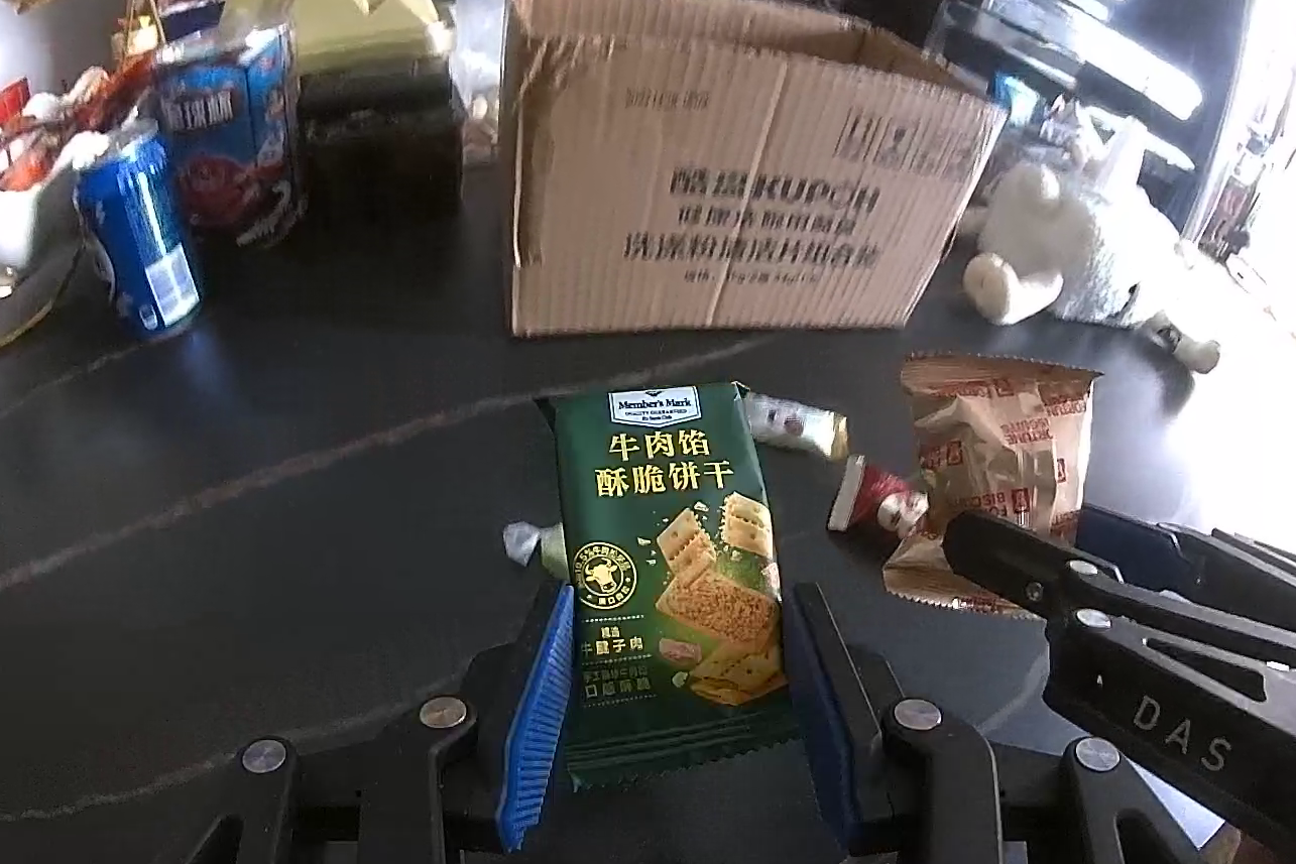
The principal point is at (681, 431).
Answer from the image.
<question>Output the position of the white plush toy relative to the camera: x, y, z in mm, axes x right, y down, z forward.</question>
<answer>(297, -145, 371)</answer>
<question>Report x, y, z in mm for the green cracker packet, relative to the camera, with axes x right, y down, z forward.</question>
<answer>(-2, 15, 129)</answer>
